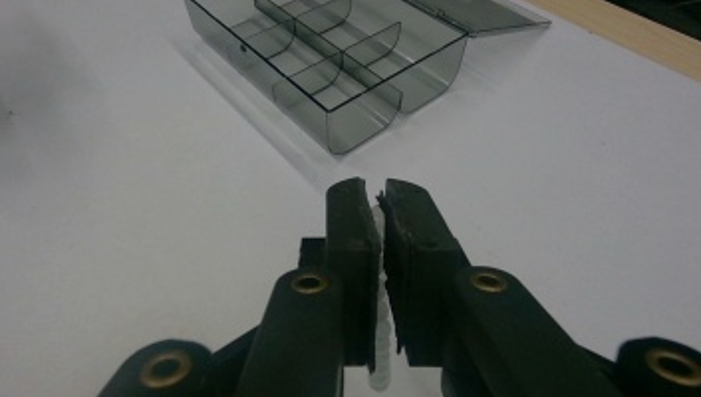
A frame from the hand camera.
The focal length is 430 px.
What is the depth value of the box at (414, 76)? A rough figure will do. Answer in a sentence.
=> It's roughly 0.27 m from the lens.
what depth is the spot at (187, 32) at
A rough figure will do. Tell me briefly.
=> Looks like 0.37 m.
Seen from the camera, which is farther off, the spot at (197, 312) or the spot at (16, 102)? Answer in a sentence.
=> My answer is the spot at (16, 102).
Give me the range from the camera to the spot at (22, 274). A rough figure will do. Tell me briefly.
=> Looks like 0.23 m.
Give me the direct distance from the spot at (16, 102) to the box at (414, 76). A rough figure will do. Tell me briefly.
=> Close to 0.29 m.
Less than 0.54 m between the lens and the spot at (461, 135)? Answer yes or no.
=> Yes
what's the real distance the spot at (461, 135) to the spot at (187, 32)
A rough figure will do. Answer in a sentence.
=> The distance is about 0.25 m.
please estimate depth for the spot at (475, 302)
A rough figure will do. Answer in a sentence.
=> It's roughly 0.07 m from the lens.
